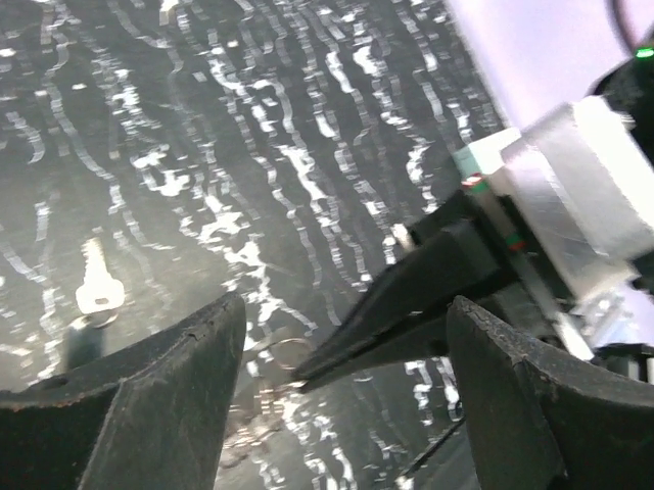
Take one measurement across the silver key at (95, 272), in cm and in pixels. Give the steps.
True span ≈ 5.3 cm
Opposite edges: (89, 240), (103, 311)
Span in the image = √((103 - 89)² + (311 - 240)²) = 72 px
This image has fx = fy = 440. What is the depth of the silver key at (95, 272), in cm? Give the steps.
Depth = focal length × true span / span in the image = 440 × 5.3 / 72 = 32.4 cm
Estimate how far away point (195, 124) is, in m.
0.390
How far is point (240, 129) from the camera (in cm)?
41.5
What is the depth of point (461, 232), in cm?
15.8
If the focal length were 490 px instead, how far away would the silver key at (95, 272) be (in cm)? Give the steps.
Depth = focal length × true span / span in the image = 490 × 5.3 / 72 = 36.1 cm
